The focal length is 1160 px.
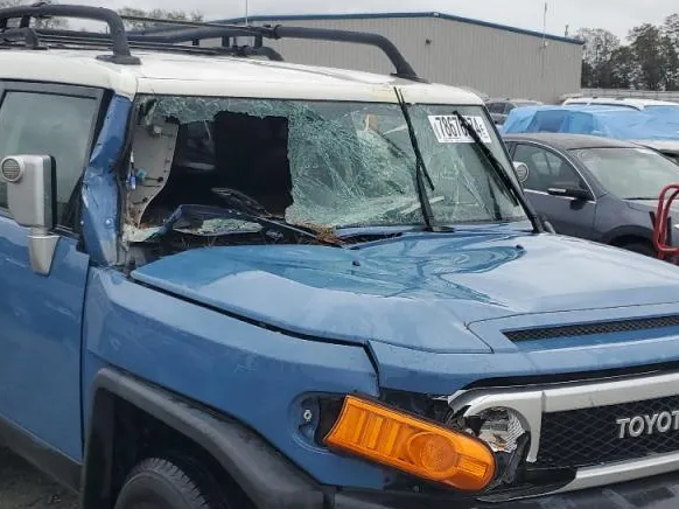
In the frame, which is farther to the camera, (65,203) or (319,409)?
(65,203)

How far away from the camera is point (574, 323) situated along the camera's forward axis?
305cm

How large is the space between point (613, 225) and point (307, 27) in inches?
225

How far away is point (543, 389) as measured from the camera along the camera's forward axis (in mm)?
2828

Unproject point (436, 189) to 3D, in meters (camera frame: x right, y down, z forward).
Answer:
(0.37, -0.24, 4.37)

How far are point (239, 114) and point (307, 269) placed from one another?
866mm

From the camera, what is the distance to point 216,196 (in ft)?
13.2

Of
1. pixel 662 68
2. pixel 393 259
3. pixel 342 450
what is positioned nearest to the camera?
pixel 342 450

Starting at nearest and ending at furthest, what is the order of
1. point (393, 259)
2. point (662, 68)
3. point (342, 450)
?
1. point (342, 450)
2. point (393, 259)
3. point (662, 68)

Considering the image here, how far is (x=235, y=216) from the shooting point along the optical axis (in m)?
3.94

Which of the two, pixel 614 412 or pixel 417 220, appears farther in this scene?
pixel 417 220

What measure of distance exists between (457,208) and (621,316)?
52.4 inches

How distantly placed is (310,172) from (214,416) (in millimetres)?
1326

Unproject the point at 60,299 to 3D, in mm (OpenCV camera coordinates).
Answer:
(-927, 151, 3856)

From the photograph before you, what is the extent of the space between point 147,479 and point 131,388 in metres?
0.28

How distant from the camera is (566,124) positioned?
18.1 metres

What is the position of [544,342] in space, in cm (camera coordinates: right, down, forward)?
(53, 23, 296)

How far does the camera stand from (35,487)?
564 cm

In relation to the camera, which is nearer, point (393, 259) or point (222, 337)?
point (222, 337)

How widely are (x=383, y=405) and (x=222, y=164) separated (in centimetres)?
156

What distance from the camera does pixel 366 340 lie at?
2.86 meters

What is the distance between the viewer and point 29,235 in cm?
401

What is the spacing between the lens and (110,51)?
4.40 metres
